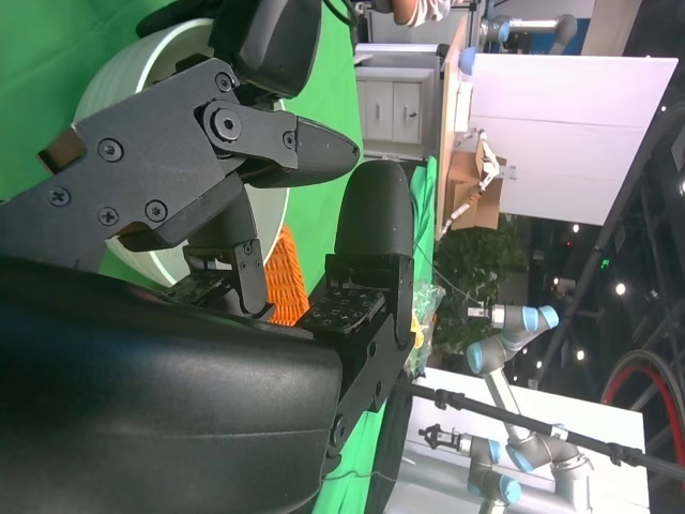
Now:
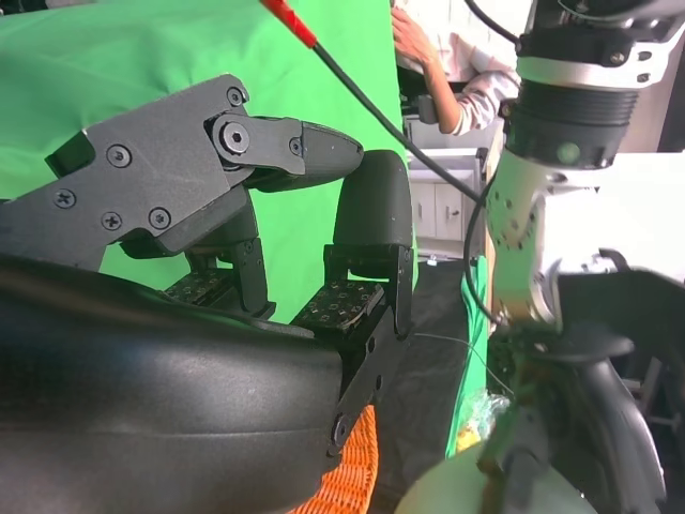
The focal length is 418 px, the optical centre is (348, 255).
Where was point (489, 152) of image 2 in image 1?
[450, 49]
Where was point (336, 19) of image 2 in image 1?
out of view
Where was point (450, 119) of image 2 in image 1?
[405, 9]
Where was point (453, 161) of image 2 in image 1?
[412, 58]
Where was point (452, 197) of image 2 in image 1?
[410, 97]
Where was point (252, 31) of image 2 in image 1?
out of view
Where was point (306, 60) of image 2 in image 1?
out of view
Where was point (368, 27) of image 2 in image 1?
out of view
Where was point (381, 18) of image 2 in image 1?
out of view
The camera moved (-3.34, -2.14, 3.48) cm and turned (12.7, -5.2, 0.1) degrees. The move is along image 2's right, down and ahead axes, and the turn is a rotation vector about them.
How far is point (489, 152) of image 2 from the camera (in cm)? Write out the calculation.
Match in image 1: (450, 49)
Lens distortion: small
With the camera's turn undone = (450, 49) rotated by (-12.7, 5.2, -0.1) degrees = (481, 151)
Disparity in x = 481 − 489 = -8 px, too small to triangulate
Depth ≈ 215.8 cm
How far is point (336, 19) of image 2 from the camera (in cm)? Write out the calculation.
Match in image 1: out of view, so can't triangulate
Depth ≈ 51.0 cm
